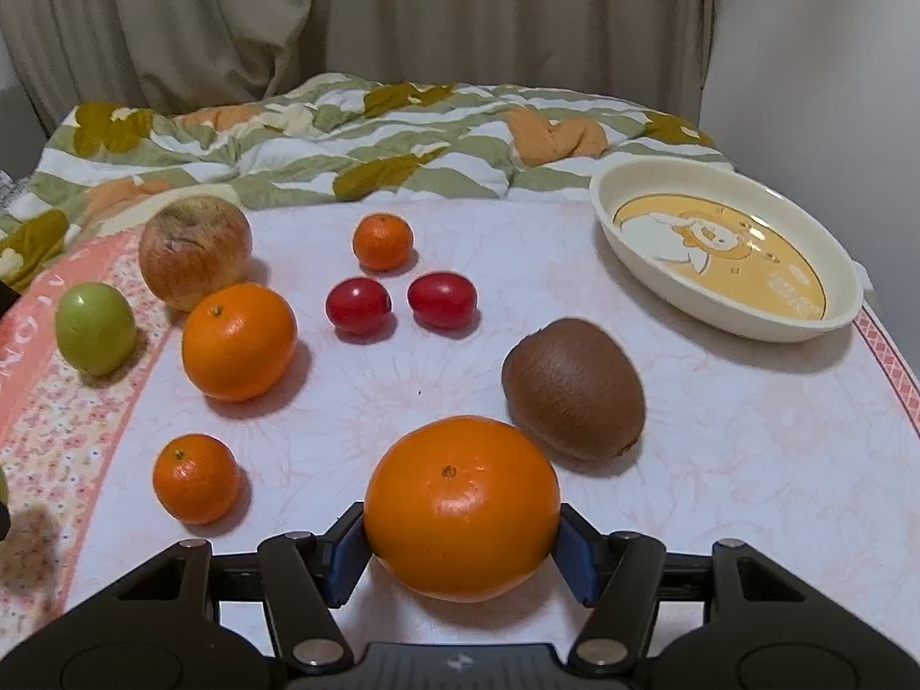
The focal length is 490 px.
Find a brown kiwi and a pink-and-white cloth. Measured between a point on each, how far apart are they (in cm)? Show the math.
Brown kiwi: at (572, 387), depth ≈ 18.0 cm
Pink-and-white cloth: at (743, 452), depth ≈ 19.8 cm
Gap across the image ≈ 9.5 cm
Depth gap = 19.8 − 18.0 = 1.8 cm
Distance = √(gap across the image² + depth gap²) = √(9.5² + 1.8²) = 9.7 cm
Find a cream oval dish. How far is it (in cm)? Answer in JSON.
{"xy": [726, 248], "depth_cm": 29.4}
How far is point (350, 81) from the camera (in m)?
1.070
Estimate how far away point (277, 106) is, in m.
0.982
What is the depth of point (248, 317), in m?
0.198
